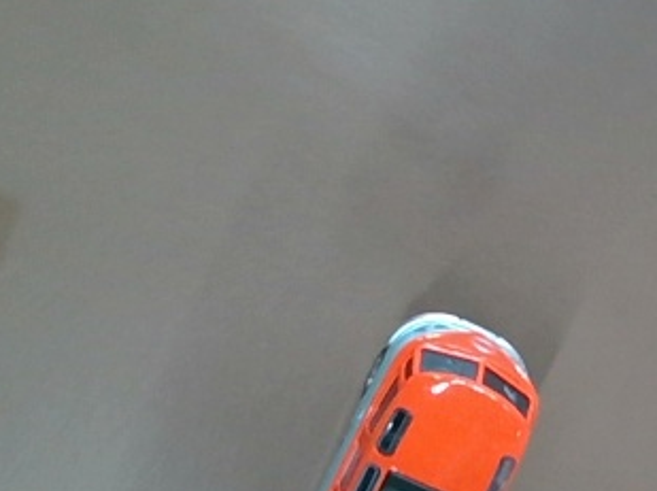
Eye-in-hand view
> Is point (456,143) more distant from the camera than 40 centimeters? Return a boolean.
false
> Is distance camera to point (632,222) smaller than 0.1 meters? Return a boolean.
false
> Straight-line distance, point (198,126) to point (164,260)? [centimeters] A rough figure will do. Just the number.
4
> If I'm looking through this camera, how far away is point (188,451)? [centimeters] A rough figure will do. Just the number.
28
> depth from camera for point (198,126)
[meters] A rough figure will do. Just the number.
0.27
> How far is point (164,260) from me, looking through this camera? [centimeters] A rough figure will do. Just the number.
28
